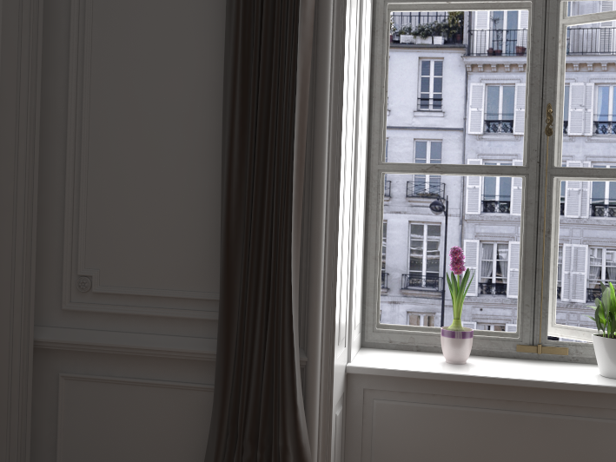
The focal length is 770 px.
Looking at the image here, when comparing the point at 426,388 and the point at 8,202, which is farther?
the point at 426,388

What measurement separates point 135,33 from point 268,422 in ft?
4.88

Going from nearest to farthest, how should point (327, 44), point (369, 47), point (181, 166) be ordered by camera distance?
1. point (327, 44)
2. point (181, 166)
3. point (369, 47)

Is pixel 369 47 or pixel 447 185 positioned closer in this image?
pixel 369 47

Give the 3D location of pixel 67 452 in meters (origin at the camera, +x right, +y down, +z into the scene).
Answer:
(-0.91, 0.84, 2.93)

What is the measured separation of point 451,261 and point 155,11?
59.6 inches

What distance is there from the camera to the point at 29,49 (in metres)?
2.75

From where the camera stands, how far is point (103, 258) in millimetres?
2884

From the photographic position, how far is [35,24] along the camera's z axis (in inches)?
109

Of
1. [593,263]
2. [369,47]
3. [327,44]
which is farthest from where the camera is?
[593,263]

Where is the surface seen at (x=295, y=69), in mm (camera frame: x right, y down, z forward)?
(-42, -556, 2631)

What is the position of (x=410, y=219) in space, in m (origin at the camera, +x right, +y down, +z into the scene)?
(0.82, -0.09, 6.14)

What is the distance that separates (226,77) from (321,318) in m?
0.91

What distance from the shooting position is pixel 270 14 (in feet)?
8.69

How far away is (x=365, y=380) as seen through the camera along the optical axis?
10.1 ft

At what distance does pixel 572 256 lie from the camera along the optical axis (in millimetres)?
5940

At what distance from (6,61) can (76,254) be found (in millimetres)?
746

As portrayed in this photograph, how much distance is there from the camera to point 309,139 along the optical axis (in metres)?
2.70

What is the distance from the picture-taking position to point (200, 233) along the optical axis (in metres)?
2.81

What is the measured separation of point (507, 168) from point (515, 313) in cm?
308

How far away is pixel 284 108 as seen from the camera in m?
2.63

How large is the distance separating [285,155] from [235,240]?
1.13ft

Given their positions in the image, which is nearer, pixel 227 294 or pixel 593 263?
pixel 227 294
